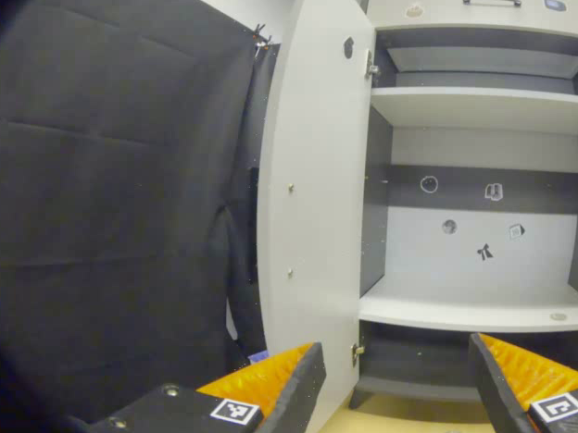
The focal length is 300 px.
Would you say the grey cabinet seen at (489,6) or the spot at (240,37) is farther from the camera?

spot at (240,37)

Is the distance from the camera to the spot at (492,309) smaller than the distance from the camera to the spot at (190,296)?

Yes

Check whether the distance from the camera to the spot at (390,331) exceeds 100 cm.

No

